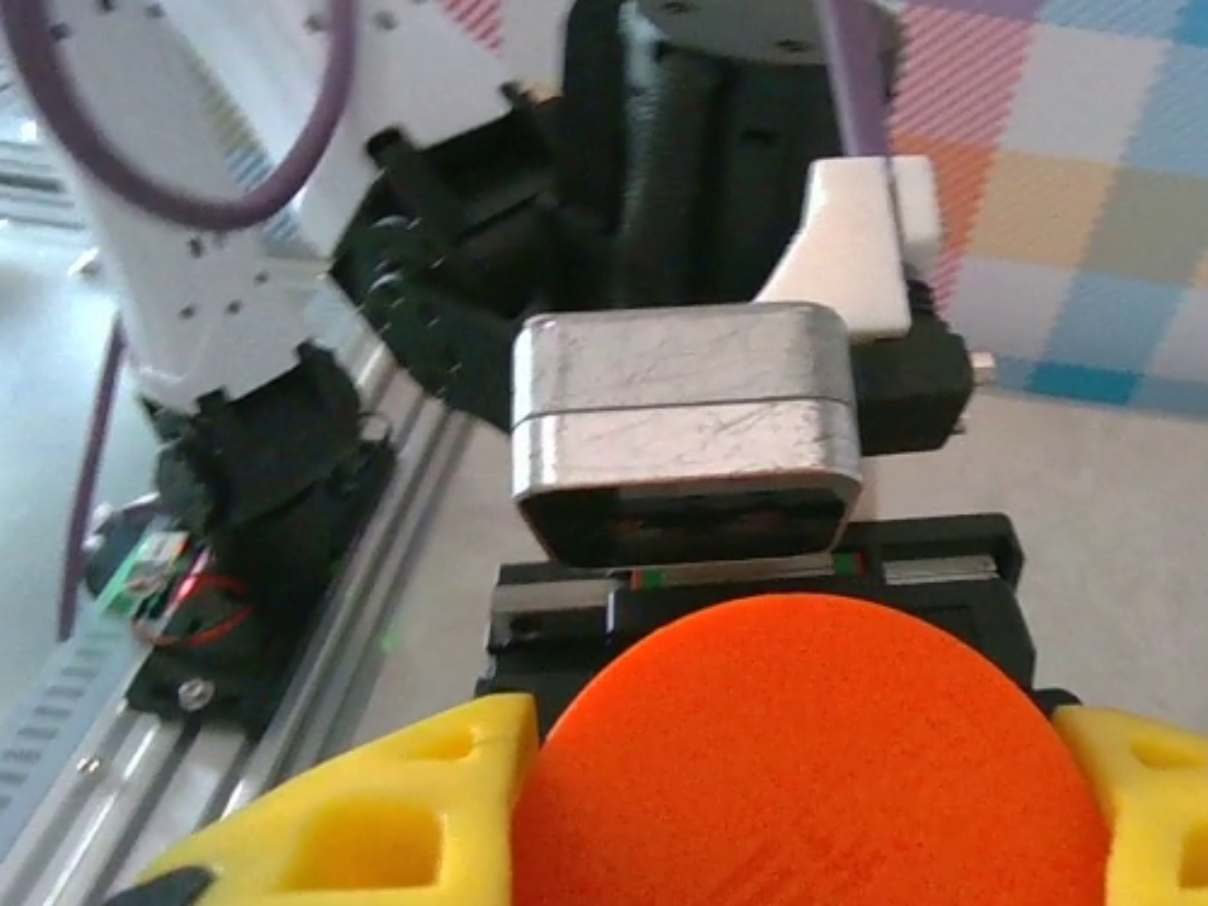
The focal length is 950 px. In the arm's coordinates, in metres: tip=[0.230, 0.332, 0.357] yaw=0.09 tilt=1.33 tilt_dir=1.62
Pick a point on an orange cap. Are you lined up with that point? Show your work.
Orange cap: pixel (805, 791)
Going straight down, the gripper lands at: (736, 767)
Error right in the picture ≈ 0.002 m
Error up in the picture ≈ -0.011 m
Picture right, in the arm's axes = (cos(yaw), sin(yaw)) = (cos(0.09), sin(0.09)) = (0.996, 0.090)
Picture up, in the arm's axes = (-sin(yaw), cos(yaw)) = (-0.090, 0.996)
Move = error right * picture right + error up * picture up = 0.002 * (0.996, 0.090) + (-0.011) * (-0.090, 0.996) = (0.003, -0.011) m
Goal = tip + move = (0.230, 0.332) + (0.003, -0.011) = (0.233, 0.321) m
Length of the move = sqrt(0.003^2 + (-0.011)^2) = 0.011 m
Lined up (within 0.02 m)? 0.011 < 0.02, so yes
